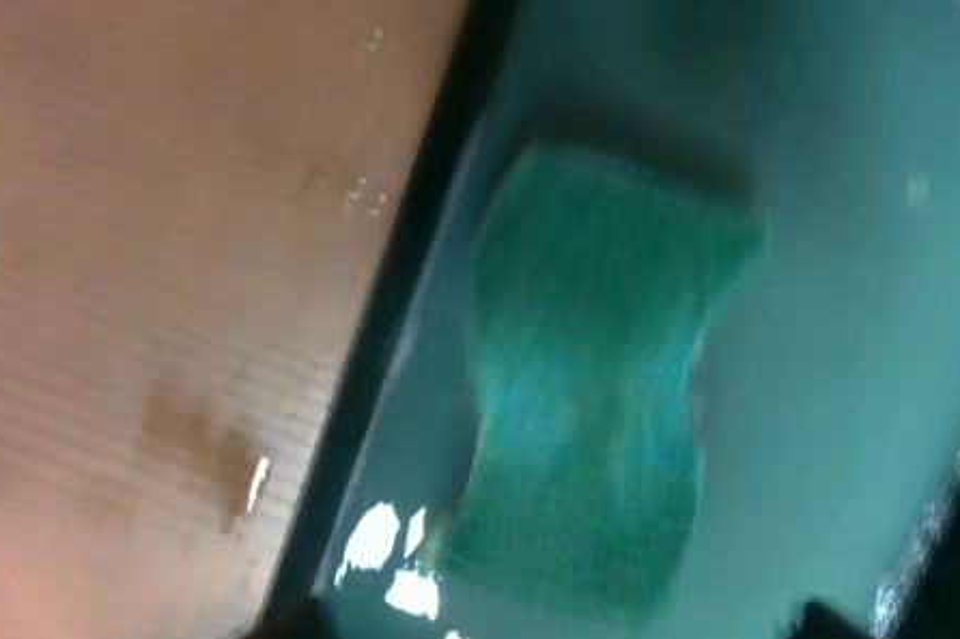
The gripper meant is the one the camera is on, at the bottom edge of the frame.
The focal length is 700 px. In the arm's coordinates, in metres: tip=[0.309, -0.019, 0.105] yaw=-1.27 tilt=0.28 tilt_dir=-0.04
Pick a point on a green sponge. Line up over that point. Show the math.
Green sponge: at (588, 388)
Going straight down, the gripper lands at: (522, 449)
Gap right in the image ≈ 0.018 m
Gap up in the image ≈ 0.017 m
Image right, in the arm's axes = (cos(yaw), sin(yaw)) = (cos(-1.27), sin(-1.27)) = (0.296, -0.955)
Image up, in the arm's axes = (-sin(yaw), cos(yaw)) = (0.955, 0.296)
Move = gap right · image right + gap up · image up = 0.018 · (0.296, -0.955) + 0.017 · (0.955, 0.296) = (0.022, -0.012) m
Goal = tip + move = (0.309, -0.019) + (0.022, -0.012) = (0.331, -0.031) m
Length of the move = √(0.022² + (-0.012)²) = 0.025 m
Lined up before the move (within 0.02 m)? 0.025 ≥ 0.02, so no
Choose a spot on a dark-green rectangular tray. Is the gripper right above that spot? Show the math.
Dark-green rectangular tray: at (900, 259)
Going straight down, the gripper lands at: (522, 449)
Gap right in the image ≈ 0.109 m
Gap up in the image ≈ 0.050 m
Image right, in the arm's axes = (cos(yaw), sin(yaw)) = (cos(-1.27), sin(-1.27)) = (0.296, -0.955)
Image up, in the arm's axes = (-sin(yaw), cos(yaw)) = (0.955, 0.296)
Move = gap right · image right + gap up · image up = 0.109 · (0.296, -0.955) + 0.050 · (0.955, 0.296) = (0.080, -0.089) m
Goal = tip + move = (0.309, -0.019) + (0.080, -0.089) = (0.389, -0.108) m
Length of the move = √(0.080² + (-0.089)²) = 0.120 m
Lined up (within 0.02 m)? 0.120 ≥ 0.02, so no
